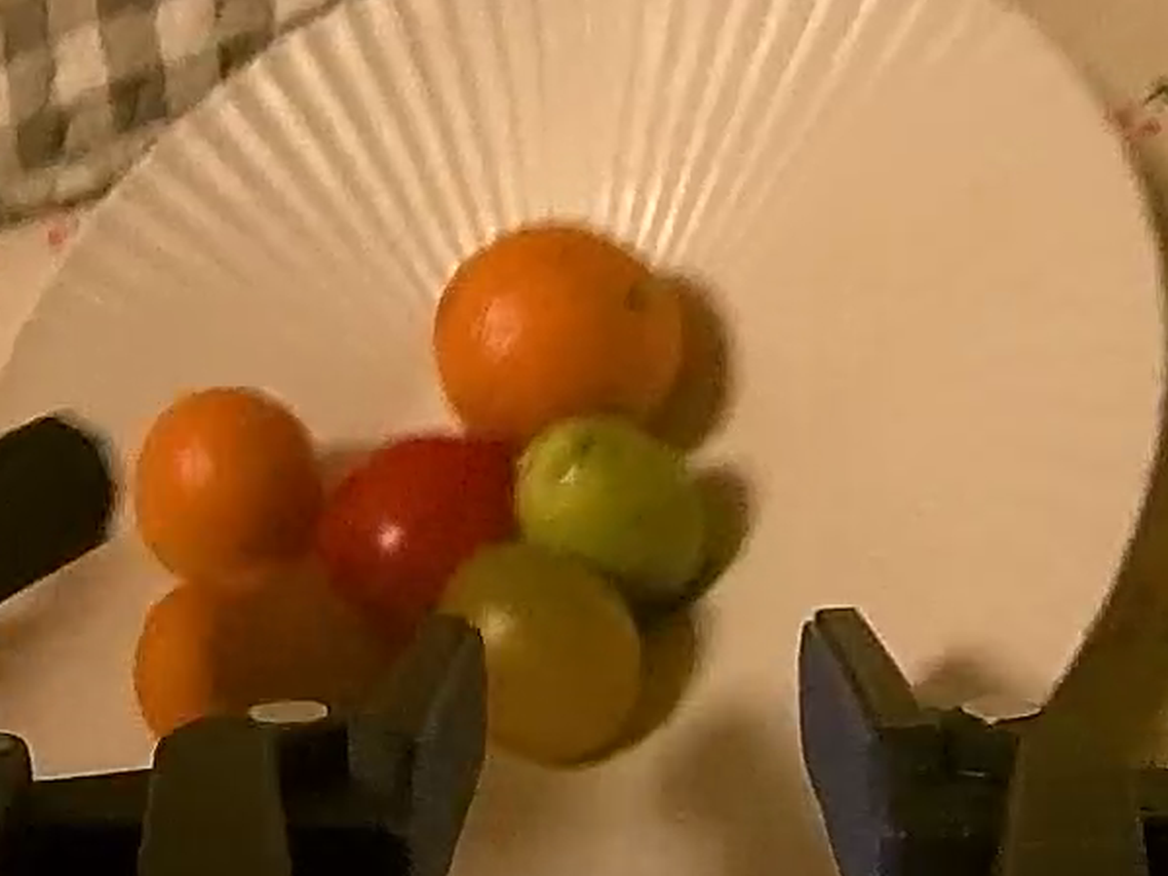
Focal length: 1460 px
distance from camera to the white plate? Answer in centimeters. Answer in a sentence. It's 25.6 cm away.
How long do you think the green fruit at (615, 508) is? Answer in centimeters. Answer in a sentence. I'd guess 3.3 cm.
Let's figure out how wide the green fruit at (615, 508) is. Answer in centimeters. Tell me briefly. Best guess: 2.1 cm.
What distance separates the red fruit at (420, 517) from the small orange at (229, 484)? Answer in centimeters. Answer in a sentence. It's about 3.3 cm.
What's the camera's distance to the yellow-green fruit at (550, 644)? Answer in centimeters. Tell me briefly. About 20.3 cm.
